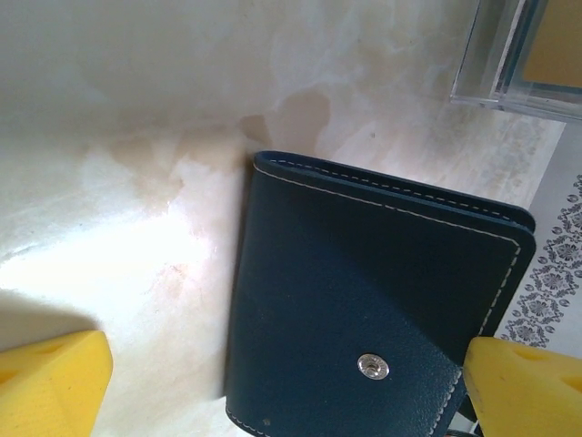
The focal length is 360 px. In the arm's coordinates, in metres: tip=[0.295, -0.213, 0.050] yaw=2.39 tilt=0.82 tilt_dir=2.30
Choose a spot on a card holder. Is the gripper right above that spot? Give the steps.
Card holder: pixel (364, 300)
Going straight down, the gripper lands at: (205, 288)
Offset right in the image: about 0.024 m
Offset up in the image: about 0.007 m, after correcting for the viewing angle (in raw pixels, the point is below the landing spot)
Image right, in the arm's axes = (cos(yaw), sin(yaw)) = (cos(2.39), sin(2.39)) = (-0.731, 0.683)
Image up, in the arm's axes = (-sin(yaw), cos(yaw)) = (-0.683, -0.731)
Move = offset right * image right + offset up * image up = 0.024 * (-0.731, 0.683) + 0.007 * (-0.683, -0.731) = (-0.022, 0.011) m
New position = tip + move = (0.295, -0.213) + (-0.022, 0.011) = (0.273, -0.202) m
Distance to move = sqrt((-0.022)^2 + 0.011^2) = 0.025 m
Lined up (within 0.02 m)? 0.025 >= 0.02, so no
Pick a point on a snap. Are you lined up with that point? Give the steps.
Snap: pixel (373, 366)
Going straight down, the gripper lands at: (205, 288)
Offset right in the image: about 0.024 m
Offset up in the image: about -0.015 m
Image right, in the arm's axes = (cos(yaw), sin(yaw)) = (cos(2.39), sin(2.39)) = (-0.731, 0.683)
Image up, in the arm's axes = (-sin(yaw), cos(yaw)) = (-0.683, -0.731)
Move = offset right * image right + offset up * image up = 0.024 * (-0.731, 0.683) + (-0.015) * (-0.683, -0.731) = (-0.007, 0.027) m
New position = tip + move = (0.295, -0.213) + (-0.007, 0.027) = (0.288, -0.186) m
Distance to move = sqrt((-0.007)^2 + 0.027^2) = 0.028 m
Lined up (within 0.02 m)? 0.028 >= 0.02, so no
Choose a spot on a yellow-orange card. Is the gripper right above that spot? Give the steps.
Yellow-orange card: pixel (553, 45)
Going straight down, the gripper lands at: (205, 288)
Offset right in the image: about 0.163 m
Offset up in the image: about 0.066 m
Image right, in the arm's axes = (cos(yaw), sin(yaw)) = (cos(2.39), sin(2.39)) = (-0.731, 0.683)
Image up, in the arm's axes = (-sin(yaw), cos(yaw)) = (-0.683, -0.731)
Move = offset right * image right + offset up * image up = 0.163 * (-0.731, 0.683) + 0.066 * (-0.683, -0.731) = (-0.164, 0.063) m
New position = tip + move = (0.295, -0.213) + (-0.164, 0.063) = (0.131, -0.150) m
Distance to move = sqrt((-0.164)^2 + 0.063^2) = 0.176 m
Lined up (within 0.02 m)? 0.176 >= 0.02, so no
